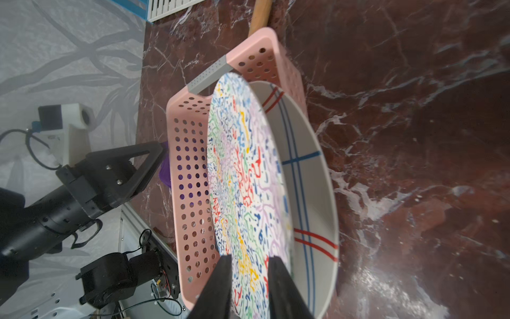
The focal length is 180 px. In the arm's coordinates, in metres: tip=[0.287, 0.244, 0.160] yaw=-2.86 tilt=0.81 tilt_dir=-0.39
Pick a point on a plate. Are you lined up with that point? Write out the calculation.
Plate: at (252, 219)
Where the gripper would land if lowered straight down: (304, 231)
Offset right in the image ≈ -0.044 m
Offset up in the image ≈ 0.002 m
Image right, in the arm's axes = (cos(yaw), sin(yaw)) = (cos(-2.86), sin(-2.86)) = (-0.961, -0.278)
Image up, in the arm's axes = (-sin(yaw), cos(yaw)) = (0.278, -0.961)
Move = offset right × image right + offset up × image up = -0.044 × (-0.961, -0.278) + 0.002 × (0.278, -0.961) = (0.043, 0.010) m
Goal = tip + move = (0.287, 0.244) + (0.043, 0.010) = (0.330, 0.254) m
Length of the move = √(0.043² + 0.010²) = 0.044 m
Lined up (within 0.02 m)? 0.044 ≥ 0.02, so no
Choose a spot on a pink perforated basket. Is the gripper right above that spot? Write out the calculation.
Pink perforated basket: at (257, 58)
Where the gripper would land if lowered straight down: (304, 231)
Offset right in the image ≈ -0.062 m
Offset up in the image ≈ 0.157 m
Image right, in the arm's axes = (cos(yaw), sin(yaw)) = (cos(-2.86), sin(-2.86)) = (-0.961, -0.278)
Image up, in the arm's axes = (-sin(yaw), cos(yaw)) = (0.278, -0.961)
Move = offset right × image right + offset up × image up = -0.062 × (-0.961, -0.278) + 0.157 × (0.278, -0.961) = (0.103, -0.134) m
Goal = tip + move = (0.287, 0.244) + (0.103, -0.134) = (0.390, 0.110) m
Length of the move = √(0.103² + (-0.134)²) = 0.169 m
Lined up (within 0.02 m)? 0.169 ≥ 0.02, so no
